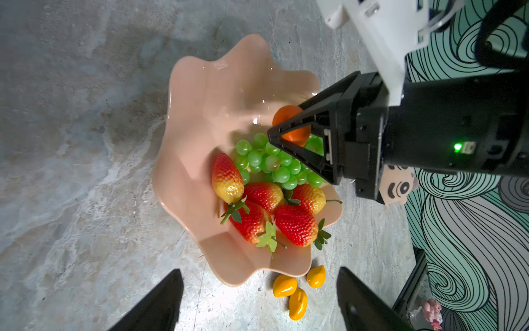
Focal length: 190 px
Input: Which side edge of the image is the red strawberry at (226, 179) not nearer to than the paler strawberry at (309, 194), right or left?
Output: Right
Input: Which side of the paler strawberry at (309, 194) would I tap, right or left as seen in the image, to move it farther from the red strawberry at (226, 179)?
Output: Left
